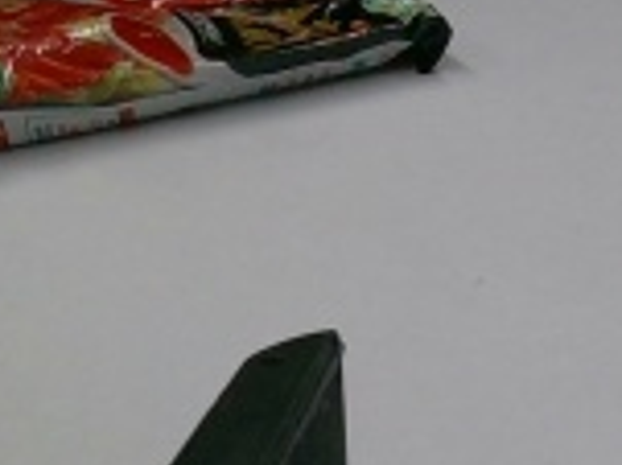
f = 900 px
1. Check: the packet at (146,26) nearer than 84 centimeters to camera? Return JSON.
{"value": true}
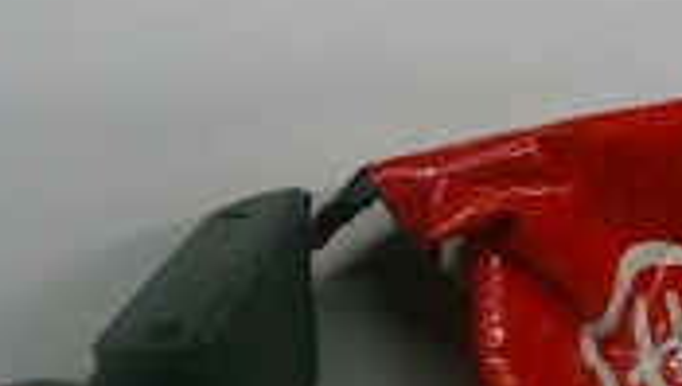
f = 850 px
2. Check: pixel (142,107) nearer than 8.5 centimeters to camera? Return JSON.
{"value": false}
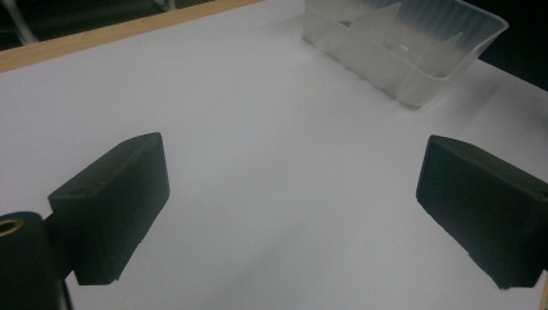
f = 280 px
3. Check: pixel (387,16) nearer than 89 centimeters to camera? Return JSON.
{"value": true}
